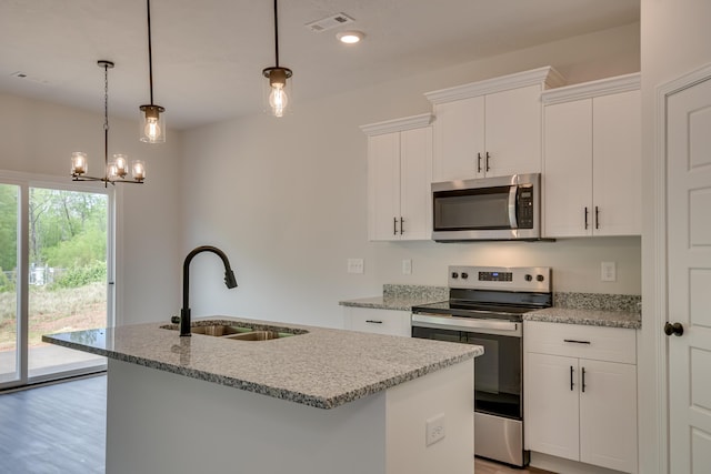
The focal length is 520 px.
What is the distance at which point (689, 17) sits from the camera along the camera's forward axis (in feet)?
7.55

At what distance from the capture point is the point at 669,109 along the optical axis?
94.7 inches

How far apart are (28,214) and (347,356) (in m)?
4.33

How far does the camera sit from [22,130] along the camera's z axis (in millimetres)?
4789

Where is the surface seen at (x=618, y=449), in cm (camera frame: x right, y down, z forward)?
(138, 111, 275)

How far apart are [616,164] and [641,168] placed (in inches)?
8.3

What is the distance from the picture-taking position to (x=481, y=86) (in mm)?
3436

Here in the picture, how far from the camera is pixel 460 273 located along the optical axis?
383 cm

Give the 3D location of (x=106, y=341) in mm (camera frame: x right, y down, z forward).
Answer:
(-1019, 427, 2141)

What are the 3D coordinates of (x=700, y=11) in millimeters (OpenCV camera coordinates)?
(1479, -967, 2246)

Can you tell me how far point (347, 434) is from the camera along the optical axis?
1.57 m

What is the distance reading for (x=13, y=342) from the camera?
4.78 m

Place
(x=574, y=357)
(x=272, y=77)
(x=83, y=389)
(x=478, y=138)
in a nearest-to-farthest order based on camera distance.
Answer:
1. (x=272, y=77)
2. (x=574, y=357)
3. (x=478, y=138)
4. (x=83, y=389)

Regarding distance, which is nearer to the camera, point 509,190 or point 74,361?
point 509,190

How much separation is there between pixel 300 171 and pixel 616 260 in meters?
2.86

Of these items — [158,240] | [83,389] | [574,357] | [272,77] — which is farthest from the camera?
[158,240]

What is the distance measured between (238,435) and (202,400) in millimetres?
220

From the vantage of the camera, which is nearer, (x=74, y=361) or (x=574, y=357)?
(x=574, y=357)

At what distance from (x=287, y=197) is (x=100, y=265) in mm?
2109

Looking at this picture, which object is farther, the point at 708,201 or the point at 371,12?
the point at 371,12

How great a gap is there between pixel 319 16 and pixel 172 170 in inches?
138

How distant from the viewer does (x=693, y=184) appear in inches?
89.7

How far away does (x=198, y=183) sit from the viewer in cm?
591
